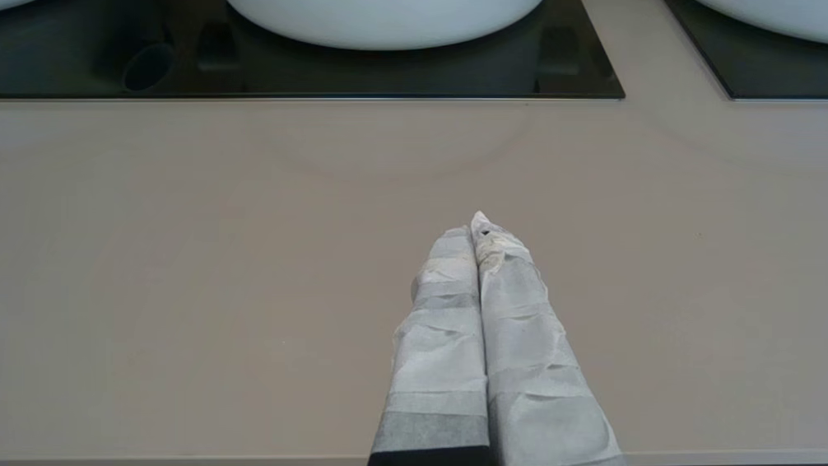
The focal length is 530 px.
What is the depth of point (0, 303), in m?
0.28
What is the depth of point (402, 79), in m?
0.41
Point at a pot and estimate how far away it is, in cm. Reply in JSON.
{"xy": [361, 9], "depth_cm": 39.6}
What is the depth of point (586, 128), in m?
0.37
